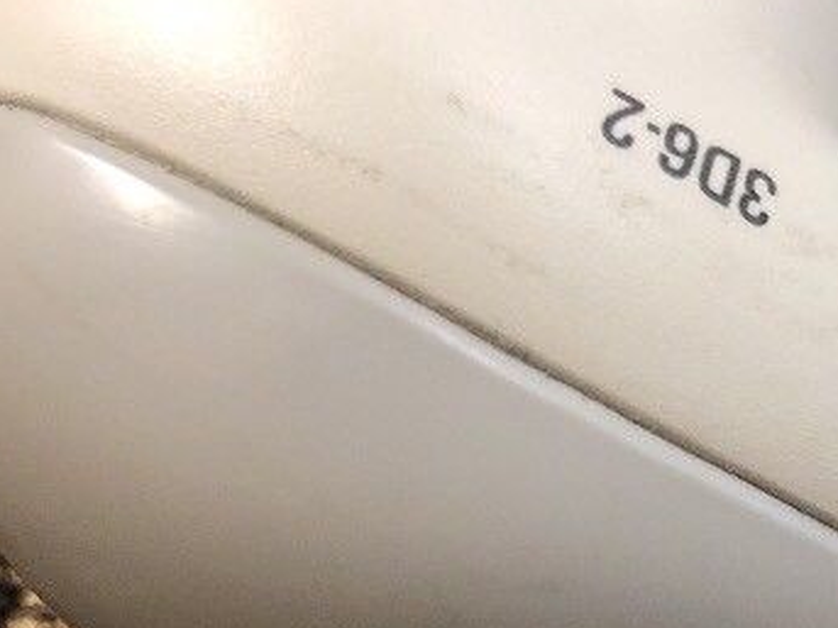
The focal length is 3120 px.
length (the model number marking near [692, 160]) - 11 millimeters
